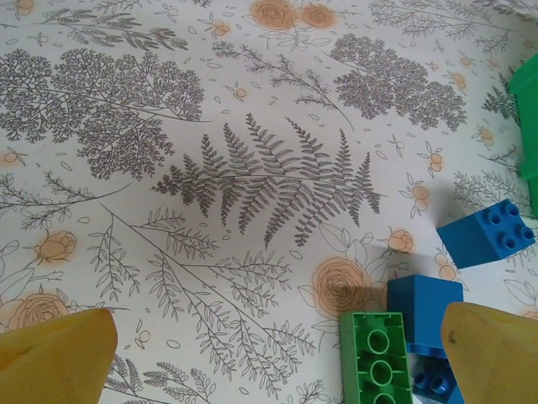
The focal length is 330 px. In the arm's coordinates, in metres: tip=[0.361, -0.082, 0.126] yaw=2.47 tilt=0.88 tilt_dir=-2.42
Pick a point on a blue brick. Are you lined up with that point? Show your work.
Blue brick: at (435, 385)
Where the gripper would land if lowered straight down: (240, 333)
Offset right in the image ≈ 0.108 m
Offset up in the image ≈ -0.029 m
Image right, in the arm's axes = (cos(yaw), sin(yaw)) = (cos(2.47), sin(2.47)) = (-0.783, 0.622)
Image up, in the arm's axes = (-sin(yaw), cos(yaw)) = (-0.622, -0.783)
Move = offset right × image right + offset up × image up = 0.108 × (-0.783, 0.622) + (-0.029) × (-0.622, -0.783) = (-0.067, 0.090) m
New position = tip + move = (0.361, -0.082) + (-0.067, 0.090) = (0.294, 0.008) m
Length of the move = √((-0.067)² + 0.090²) = 0.112 m
Lined up (within 0.02 m)? 0.112 ≥ 0.02, so no
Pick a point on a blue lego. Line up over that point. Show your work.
Blue lego: at (484, 237)
Where the gripper would land if lowered straight down: (240, 333)
Offset right in the image ≈ 0.147 m
Offset up in the image ≈ 0.053 m
Image right, in the arm's axes = (cos(yaw), sin(yaw)) = (cos(2.47), sin(2.47)) = (-0.783, 0.622)
Image up, in the arm's axes = (-sin(yaw), cos(yaw)) = (-0.622, -0.783)
Move = offset right × image right + offset up × image up = 0.147 × (-0.783, 0.622) + 0.053 × (-0.622, -0.783) = (-0.148, 0.050) m
New position = tip + move = (0.361, -0.082) + (-0.148, 0.050) = (0.213, -0.032) m
Length of the move = √((-0.148)² + 0.050²) = 0.156 m
Already lined up (within 0.02 m)? 0.156 ≥ 0.02, so no
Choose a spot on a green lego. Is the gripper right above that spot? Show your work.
Green lego: at (372, 340)
Where the gripper would land if lowered straight down: (240, 333)
Offset right in the image ≈ 0.076 m
Offset up in the image ≈ -0.004 m
Image right, in the arm's axes = (cos(yaw), sin(yaw)) = (cos(2.47), sin(2.47)) = (-0.783, 0.622)
Image up, in the arm's axes = (-sin(yaw), cos(yaw)) = (-0.622, -0.783)
Move = offset right × image right + offset up × image up = 0.076 × (-0.783, 0.622) + (-0.004) × (-0.622, -0.783) = (-0.057, 0.050) m
New position = tip + move = (0.361, -0.082) + (-0.057, 0.050) = (0.304, -0.032) m
Length of the move = √((-0.057)² + 0.050²) = 0.076 m
Lined up (within 0.02 m)? 0.076 ≥ 0.02, so no
